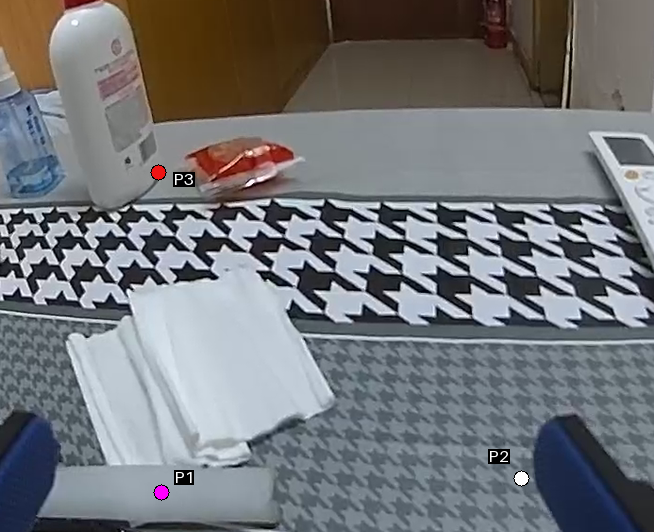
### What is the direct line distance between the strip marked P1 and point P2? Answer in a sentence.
That's roughly 0.130 m.

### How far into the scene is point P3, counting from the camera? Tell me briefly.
0.435 m.

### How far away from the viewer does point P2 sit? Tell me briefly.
Looks like 0.193 m.

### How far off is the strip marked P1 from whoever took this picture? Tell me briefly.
0.189 m or so.

